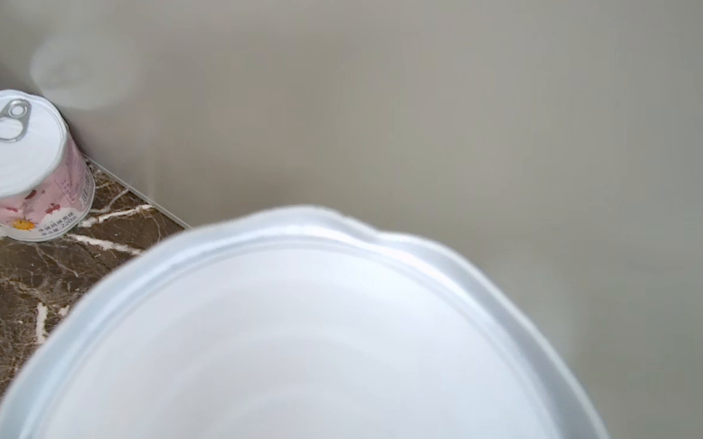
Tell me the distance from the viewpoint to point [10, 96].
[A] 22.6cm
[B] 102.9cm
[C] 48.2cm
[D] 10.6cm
[A]
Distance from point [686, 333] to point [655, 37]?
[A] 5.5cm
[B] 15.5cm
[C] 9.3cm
[C]
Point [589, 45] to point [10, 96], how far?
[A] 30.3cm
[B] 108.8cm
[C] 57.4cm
[A]
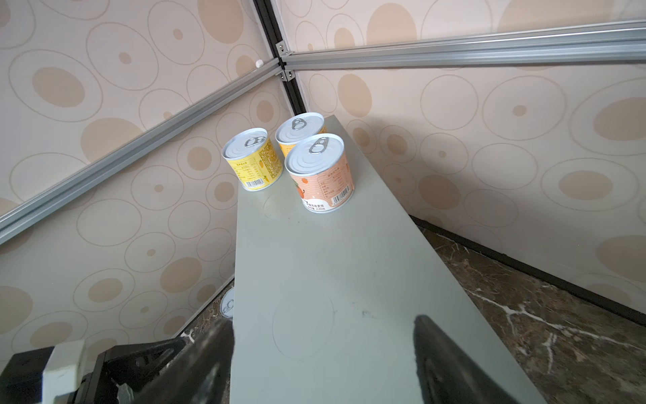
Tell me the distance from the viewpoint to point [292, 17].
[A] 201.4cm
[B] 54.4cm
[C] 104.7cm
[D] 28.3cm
[B]
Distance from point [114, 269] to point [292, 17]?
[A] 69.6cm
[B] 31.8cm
[A]
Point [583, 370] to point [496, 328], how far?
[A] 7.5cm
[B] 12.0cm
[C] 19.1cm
[B]
